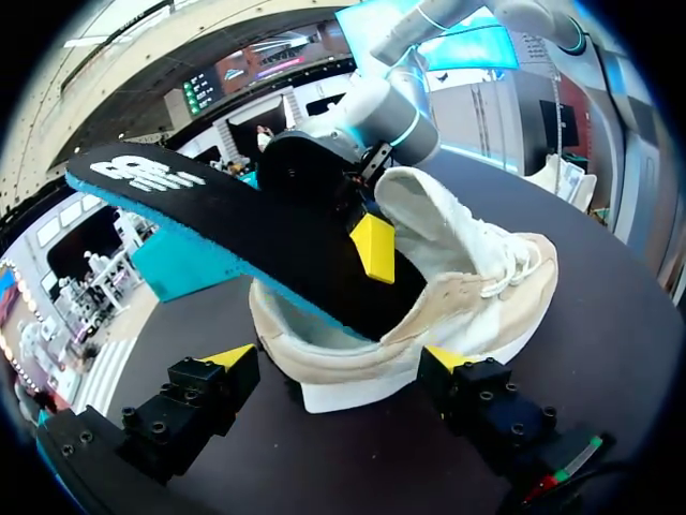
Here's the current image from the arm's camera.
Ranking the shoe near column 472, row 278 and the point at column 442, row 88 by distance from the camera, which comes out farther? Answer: the point at column 442, row 88
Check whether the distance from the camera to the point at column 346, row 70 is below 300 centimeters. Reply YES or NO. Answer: NO
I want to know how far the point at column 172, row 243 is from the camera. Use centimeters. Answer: 33.8 centimeters, roughly.
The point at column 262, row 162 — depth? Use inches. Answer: Roughly 7.0 inches from the viewpoint.
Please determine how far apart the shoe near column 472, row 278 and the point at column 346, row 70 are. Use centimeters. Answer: Roughly 724.1 centimeters.
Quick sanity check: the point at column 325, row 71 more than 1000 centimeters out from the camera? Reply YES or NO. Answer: NO
